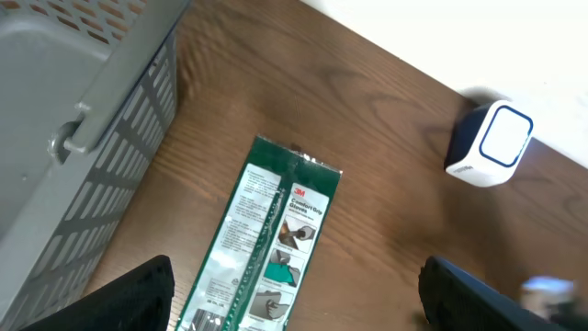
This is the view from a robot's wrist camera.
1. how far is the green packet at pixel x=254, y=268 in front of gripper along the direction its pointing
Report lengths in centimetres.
Around 22.5 cm forward.
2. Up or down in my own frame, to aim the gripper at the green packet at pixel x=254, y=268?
Move down.
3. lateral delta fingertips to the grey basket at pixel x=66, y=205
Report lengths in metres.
0.105 m left, approximately.
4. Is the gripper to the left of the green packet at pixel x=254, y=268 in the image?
no
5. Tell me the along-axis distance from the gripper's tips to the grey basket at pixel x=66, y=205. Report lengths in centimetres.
Roughly 4.3 cm.
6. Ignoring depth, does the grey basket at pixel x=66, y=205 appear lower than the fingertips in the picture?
No.
